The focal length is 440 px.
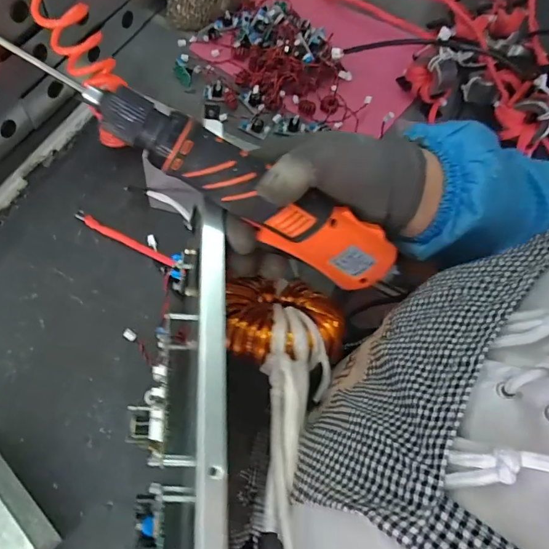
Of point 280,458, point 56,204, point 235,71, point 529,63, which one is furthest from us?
point 529,63

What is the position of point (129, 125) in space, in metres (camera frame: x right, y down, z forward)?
(-0.094, -0.096, 0.262)

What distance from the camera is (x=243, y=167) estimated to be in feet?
0.93

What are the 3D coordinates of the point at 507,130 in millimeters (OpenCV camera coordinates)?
(353, -232, 760)

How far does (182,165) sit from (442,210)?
0.20m

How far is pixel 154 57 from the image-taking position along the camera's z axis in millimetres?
776

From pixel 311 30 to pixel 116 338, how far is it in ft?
2.27

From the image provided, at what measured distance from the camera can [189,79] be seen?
30.49 inches

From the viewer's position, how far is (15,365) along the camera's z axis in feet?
1.70

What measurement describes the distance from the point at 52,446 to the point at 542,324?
19.65 inches

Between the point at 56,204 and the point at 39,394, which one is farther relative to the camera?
the point at 56,204

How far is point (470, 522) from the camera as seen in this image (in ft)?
0.59

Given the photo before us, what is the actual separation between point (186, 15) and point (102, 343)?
2.201 feet

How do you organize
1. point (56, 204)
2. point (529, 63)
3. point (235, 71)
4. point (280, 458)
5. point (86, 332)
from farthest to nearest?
point (529, 63) → point (235, 71) → point (56, 204) → point (86, 332) → point (280, 458)

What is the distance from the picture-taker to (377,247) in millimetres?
330

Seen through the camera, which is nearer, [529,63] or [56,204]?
[56,204]

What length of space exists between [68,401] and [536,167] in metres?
0.54

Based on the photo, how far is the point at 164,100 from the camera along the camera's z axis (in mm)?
753

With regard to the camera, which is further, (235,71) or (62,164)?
(235,71)

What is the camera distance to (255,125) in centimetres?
74.1

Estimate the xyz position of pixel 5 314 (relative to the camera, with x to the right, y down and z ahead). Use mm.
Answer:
(-367, 54, 541)

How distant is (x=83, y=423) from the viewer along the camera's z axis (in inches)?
20.06

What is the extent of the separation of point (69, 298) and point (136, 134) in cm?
38.3
